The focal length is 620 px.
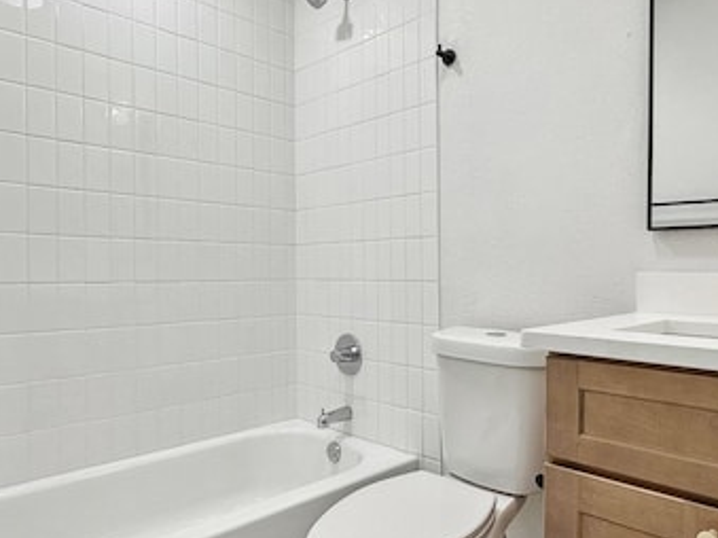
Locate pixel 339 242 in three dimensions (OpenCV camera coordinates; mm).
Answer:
(-57, -97, 2336)

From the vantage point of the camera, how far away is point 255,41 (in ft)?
7.98

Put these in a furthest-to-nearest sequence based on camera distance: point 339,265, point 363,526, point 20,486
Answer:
point 339,265 → point 20,486 → point 363,526

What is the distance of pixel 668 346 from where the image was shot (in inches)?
35.3

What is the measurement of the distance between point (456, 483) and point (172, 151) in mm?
1455

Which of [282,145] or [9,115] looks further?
[282,145]

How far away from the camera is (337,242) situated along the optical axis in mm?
2343

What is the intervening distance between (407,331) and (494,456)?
0.67 m

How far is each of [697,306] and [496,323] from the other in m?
0.60

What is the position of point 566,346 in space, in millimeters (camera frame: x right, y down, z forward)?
(365, 136, 1037)

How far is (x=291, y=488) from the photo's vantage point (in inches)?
92.0

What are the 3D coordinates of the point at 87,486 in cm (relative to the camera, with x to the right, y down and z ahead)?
(-80, 66, 199)

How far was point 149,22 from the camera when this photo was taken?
2.16m

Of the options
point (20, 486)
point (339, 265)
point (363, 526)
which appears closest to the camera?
point (363, 526)

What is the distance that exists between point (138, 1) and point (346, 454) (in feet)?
5.45

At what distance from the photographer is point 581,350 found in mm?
1014

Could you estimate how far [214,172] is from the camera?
2.32 m

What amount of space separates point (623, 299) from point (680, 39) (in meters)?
0.64

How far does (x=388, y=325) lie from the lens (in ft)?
6.98

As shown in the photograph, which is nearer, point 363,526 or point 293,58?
point 363,526

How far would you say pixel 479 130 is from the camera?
6.01ft

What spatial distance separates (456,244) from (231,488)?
1209 mm

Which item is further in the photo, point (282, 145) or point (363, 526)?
point (282, 145)
